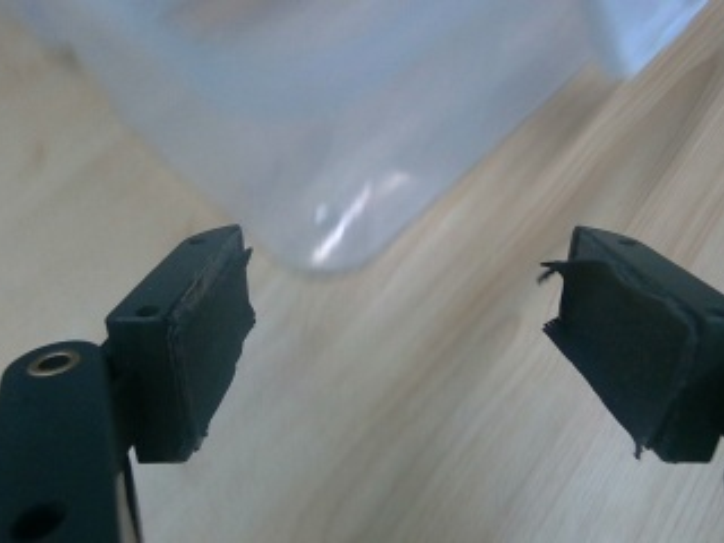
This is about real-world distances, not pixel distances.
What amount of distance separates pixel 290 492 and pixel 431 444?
0.048m

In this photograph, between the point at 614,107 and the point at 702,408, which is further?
the point at 614,107

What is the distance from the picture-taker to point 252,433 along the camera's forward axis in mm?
169

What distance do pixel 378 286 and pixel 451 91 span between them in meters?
0.120

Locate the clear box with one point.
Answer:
[345,136]

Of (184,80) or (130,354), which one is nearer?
(130,354)

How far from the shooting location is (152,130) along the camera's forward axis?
248mm

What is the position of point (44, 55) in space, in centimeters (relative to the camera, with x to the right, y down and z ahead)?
(-18.4, -12.5, 28.6)

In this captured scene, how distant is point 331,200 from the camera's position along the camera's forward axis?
21.9 cm

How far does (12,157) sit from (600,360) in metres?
0.276

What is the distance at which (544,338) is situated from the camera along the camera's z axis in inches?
7.12

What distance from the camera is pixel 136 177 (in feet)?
0.764

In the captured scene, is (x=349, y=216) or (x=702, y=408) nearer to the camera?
(x=702, y=408)

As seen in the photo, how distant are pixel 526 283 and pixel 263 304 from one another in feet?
0.341

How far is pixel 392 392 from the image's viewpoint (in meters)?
0.174

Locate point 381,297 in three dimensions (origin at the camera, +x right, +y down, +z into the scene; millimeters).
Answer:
(8, 10, 193)

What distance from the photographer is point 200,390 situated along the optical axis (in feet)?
0.264

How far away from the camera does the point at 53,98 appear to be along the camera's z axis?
0.870 feet
